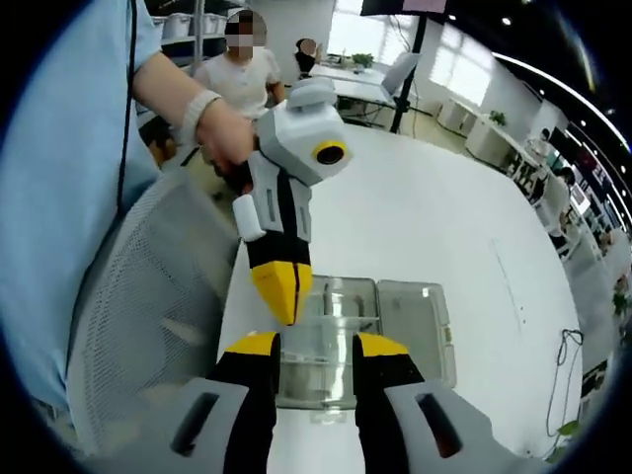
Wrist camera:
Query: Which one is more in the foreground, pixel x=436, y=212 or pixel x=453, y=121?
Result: pixel x=436, y=212
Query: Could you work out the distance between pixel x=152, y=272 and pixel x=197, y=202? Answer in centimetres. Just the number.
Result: 11.0
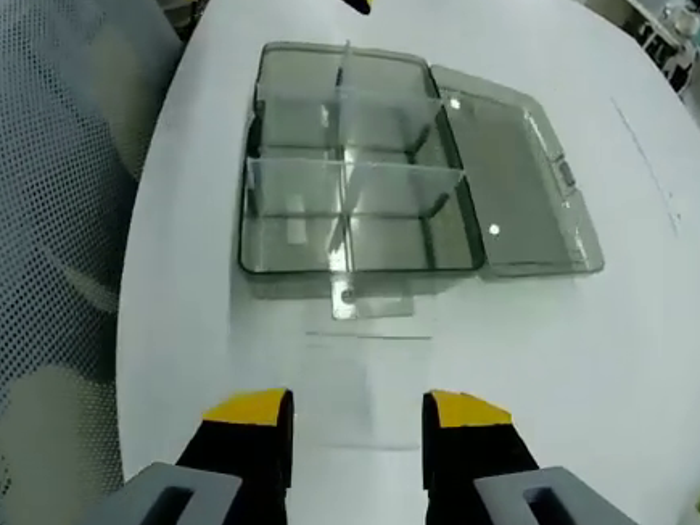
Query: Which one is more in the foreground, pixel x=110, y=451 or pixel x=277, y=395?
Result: pixel x=277, y=395
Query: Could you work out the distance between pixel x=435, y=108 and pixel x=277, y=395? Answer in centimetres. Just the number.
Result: 17.7
